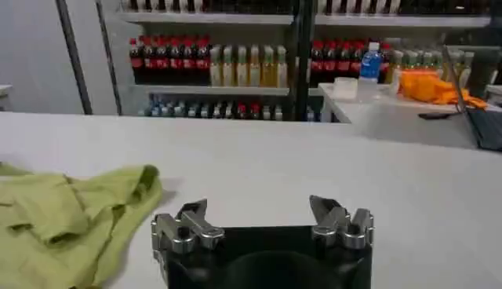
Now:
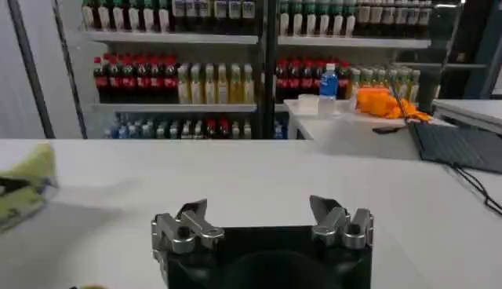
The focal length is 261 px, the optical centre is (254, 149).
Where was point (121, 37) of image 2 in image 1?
[156, 17]
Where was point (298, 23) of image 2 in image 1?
[337, 0]
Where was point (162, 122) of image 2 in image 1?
[194, 104]
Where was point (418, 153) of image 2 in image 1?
[475, 141]
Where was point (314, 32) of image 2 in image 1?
[354, 10]
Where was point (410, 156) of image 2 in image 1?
[465, 144]
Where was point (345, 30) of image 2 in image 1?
[389, 7]
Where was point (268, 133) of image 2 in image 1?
[301, 117]
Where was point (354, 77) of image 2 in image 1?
[397, 60]
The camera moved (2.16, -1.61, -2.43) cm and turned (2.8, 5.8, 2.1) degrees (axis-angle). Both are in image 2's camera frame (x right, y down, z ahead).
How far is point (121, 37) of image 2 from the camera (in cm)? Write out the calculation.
Same point in image 1: (156, 17)
Lens distortion: small
Corrected for the turn = (156, 17) rotated by (-2.8, -5.8, -2.1) degrees = (123, 31)
Parallax in y = 31 − 37 = -6 px, too small to triangulate
Estimated depth ≈ 129.1 cm
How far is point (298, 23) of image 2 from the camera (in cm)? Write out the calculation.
Same point in image 1: (337, 0)
Lens distortion: small
Corrected for the turn = (337, 0) rotated by (-2.8, -5.8, -2.1) degrees = (302, 18)
Parallax in y = 18 − 23 = -5 px, too small to triangulate
Estimated depth ≈ 137.0 cm
